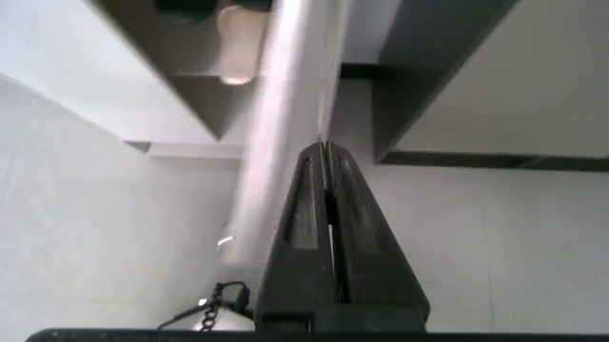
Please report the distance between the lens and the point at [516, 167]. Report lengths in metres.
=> 1.010 m or so.
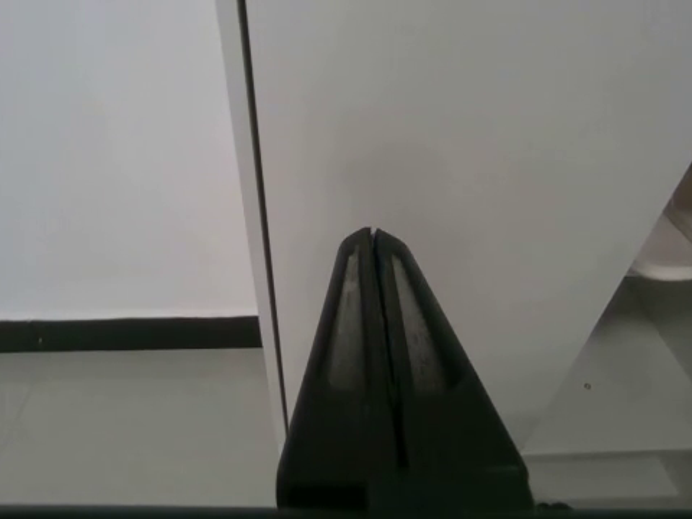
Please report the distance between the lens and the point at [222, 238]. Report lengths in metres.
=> 0.624 m or so.
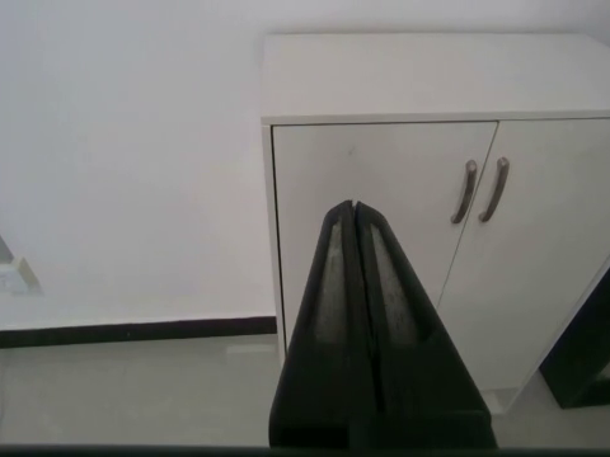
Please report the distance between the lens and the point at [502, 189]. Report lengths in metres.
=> 0.506 m or so.
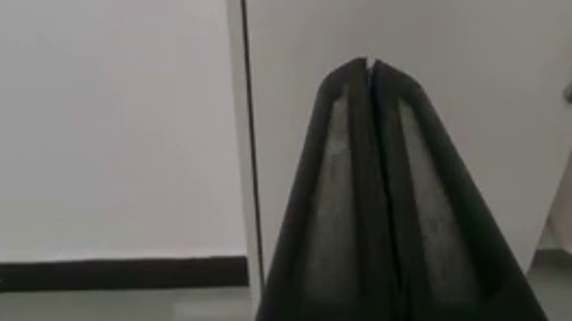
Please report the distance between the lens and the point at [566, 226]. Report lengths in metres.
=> 0.762 m or so.
